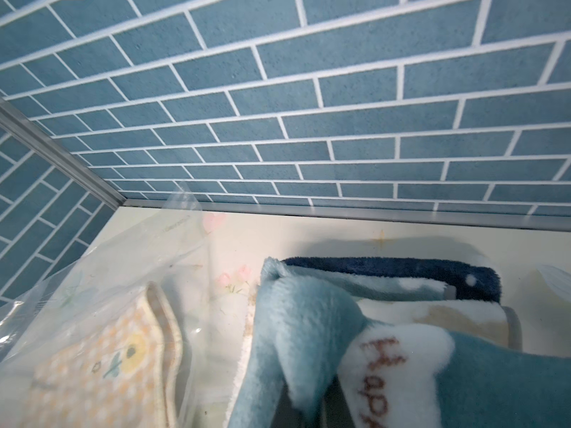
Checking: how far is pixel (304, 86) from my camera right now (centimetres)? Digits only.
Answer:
29.2
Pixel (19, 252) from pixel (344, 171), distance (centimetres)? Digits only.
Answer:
69.2
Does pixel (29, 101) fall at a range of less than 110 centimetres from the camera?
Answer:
yes
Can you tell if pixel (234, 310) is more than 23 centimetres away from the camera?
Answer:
yes
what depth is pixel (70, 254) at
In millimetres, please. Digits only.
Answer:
630
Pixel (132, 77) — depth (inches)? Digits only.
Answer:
14.5
